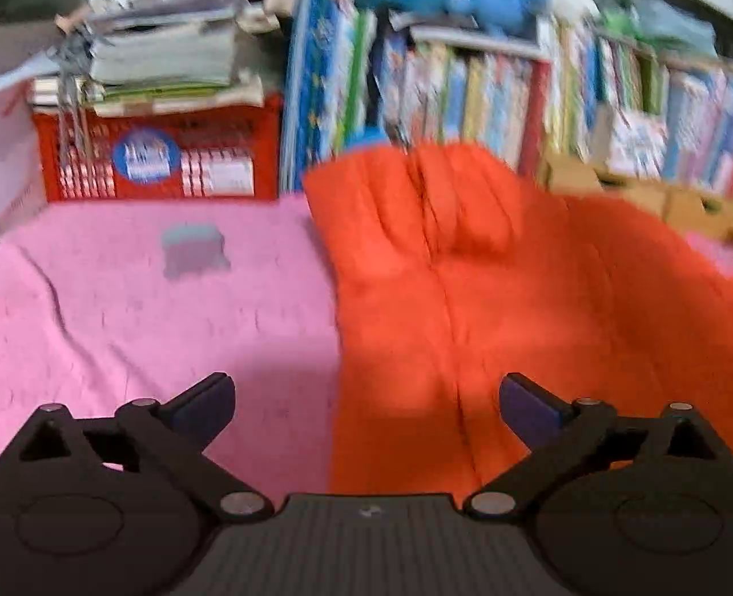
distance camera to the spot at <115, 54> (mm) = 378
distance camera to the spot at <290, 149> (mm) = 507
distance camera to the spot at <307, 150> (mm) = 514
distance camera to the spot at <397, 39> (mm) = 469
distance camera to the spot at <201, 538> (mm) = 52
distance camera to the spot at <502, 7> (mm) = 453
